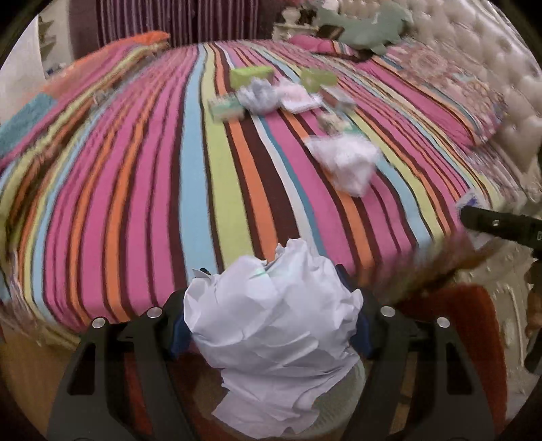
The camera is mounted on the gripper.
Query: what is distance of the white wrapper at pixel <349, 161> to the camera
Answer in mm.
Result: 200 mm from the camera.
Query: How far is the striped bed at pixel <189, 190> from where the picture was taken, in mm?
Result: Depth: 222 mm.
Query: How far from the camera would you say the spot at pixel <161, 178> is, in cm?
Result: About 23.0 cm.
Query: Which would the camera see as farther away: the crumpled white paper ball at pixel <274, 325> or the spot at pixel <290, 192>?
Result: That's the spot at pixel <290, 192>.
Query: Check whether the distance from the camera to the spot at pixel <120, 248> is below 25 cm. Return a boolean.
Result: True
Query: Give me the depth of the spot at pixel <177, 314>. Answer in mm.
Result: The camera is 76 mm from the spot at pixel <177, 314>.
